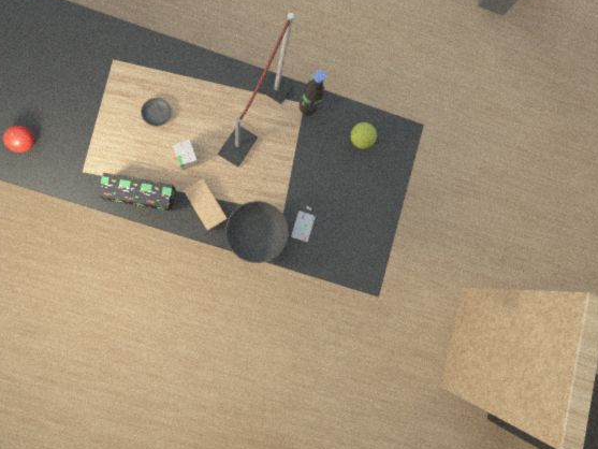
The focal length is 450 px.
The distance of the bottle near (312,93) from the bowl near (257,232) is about 0.45 m.
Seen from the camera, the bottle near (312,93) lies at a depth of 1.30 m.
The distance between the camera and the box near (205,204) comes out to 1.35 m.
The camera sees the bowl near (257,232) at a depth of 1.39 m.
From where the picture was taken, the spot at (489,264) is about 2.15 m away.
